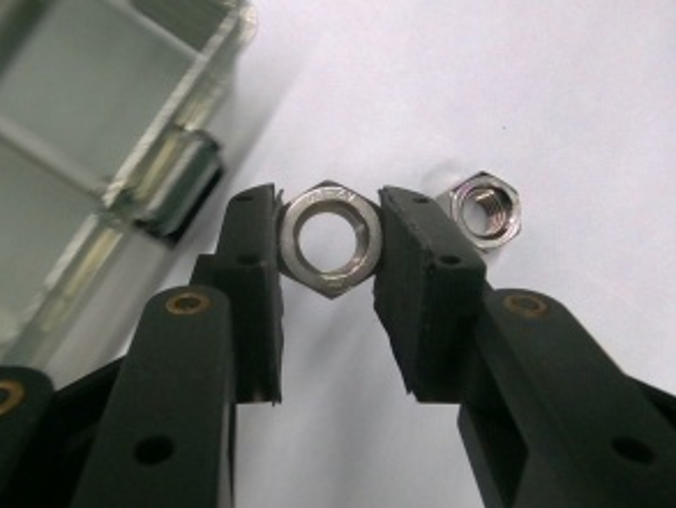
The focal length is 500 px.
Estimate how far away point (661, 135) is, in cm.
16.1
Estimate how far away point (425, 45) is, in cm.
15.0
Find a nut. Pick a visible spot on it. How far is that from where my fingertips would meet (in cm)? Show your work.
Where the fingertips would meet: at (322, 255), depth: about 10.8 cm
Nut: at (328, 199), depth: about 10.1 cm
Ahead = object depth - fingertip depth = 10.1 - 10.8 = -0.7 cm
Right of the fingertips: about 0.1 cm
Down from the fingertips: about -1.1 cm
Total distance = sqrt(ahead^2 + right^2 + down^2) = sqrt((-0.7)^2 + 0.1^2 + (-1.1)^2) = 1.3 cm
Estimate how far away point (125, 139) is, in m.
0.14
